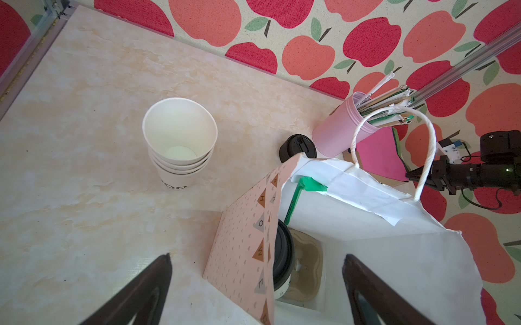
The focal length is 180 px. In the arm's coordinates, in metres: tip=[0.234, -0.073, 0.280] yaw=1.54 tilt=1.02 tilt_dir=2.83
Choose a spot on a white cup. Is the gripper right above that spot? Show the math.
White cup: pixel (180, 126)
Going straight down, the gripper lands at: (193, 262)
Error right in the image ≈ -0.059 m
Error up in the image ≈ 0.172 m
Image right, in the arm's axes = (cos(yaw), sin(yaw)) = (cos(1.54), sin(1.54)) = (0.031, 1.000)
Image up, in the arm's axes = (-sin(yaw), cos(yaw)) = (-1.000, 0.031)
Move = error right * image right + error up * image up = -0.059 * (0.031, 1.000) + 0.172 * (-1.000, 0.031) = (-0.174, -0.054) m
Goal = tip + move = (0.234, -0.073) + (-0.174, -0.054) = (0.060, -0.127) m
Length of the move = sqrt((-0.174)^2 + (-0.054)^2) = 0.182 m
Lined up (within 0.02 m)? 0.182 >= 0.02, so no
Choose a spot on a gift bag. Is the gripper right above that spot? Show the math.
Gift bag: pixel (369, 221)
Going straight down, the gripper lands at: (193, 262)
Error right in the image ≈ 0.197 m
Error up in the image ≈ 0.044 m
Image right, in the arm's axes = (cos(yaw), sin(yaw)) = (cos(1.54), sin(1.54)) = (0.031, 1.000)
Image up, in the arm's axes = (-sin(yaw), cos(yaw)) = (-1.000, 0.031)
Move = error right * image right + error up * image up = 0.197 * (0.031, 1.000) + 0.044 * (-1.000, 0.031) = (-0.038, 0.198) m
Goal = tip + move = (0.234, -0.073) + (-0.038, 0.198) = (0.196, 0.125) m
Length of the move = sqrt((-0.038)^2 + 0.198^2) = 0.202 m
Lined up (within 0.02 m)? 0.202 >= 0.02, so no
